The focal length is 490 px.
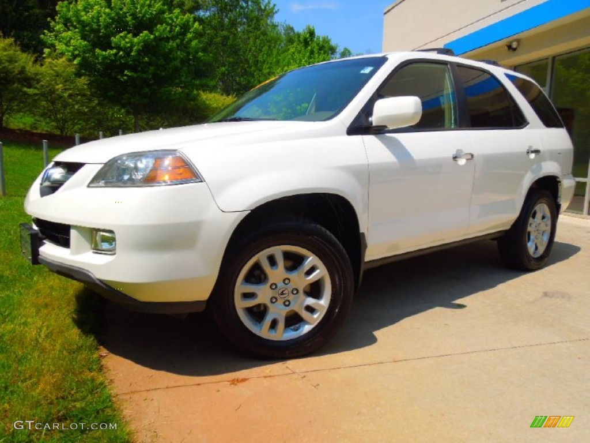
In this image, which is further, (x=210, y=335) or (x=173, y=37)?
(x=173, y=37)

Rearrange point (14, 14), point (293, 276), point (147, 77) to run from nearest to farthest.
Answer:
point (293, 276) → point (147, 77) → point (14, 14)

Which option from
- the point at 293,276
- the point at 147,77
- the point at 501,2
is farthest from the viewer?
the point at 147,77

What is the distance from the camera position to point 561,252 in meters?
5.44

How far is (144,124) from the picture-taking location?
64.5ft

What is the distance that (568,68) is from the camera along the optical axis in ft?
28.8

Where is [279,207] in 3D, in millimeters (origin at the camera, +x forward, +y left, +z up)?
(2803, 91, 81)

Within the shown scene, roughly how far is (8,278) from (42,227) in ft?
3.68

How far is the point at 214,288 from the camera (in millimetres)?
2553

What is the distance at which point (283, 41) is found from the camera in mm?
43156

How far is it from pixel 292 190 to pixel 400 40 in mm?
13721

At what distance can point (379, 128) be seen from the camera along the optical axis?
3033 mm

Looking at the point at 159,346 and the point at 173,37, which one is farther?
the point at 173,37

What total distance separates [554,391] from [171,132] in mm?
2577

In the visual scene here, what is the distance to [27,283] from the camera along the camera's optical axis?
361 centimetres

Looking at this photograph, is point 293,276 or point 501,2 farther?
point 501,2

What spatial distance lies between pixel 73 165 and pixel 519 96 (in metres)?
3.73

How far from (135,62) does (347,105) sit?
1568cm

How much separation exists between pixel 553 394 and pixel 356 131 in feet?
5.82

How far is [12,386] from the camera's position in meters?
2.25

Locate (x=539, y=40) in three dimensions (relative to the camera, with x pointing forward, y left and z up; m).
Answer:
(8.70, -4.34, 3.22)

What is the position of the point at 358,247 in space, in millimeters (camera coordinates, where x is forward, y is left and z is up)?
(3051, -394, -164)

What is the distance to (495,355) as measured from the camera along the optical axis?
113 inches
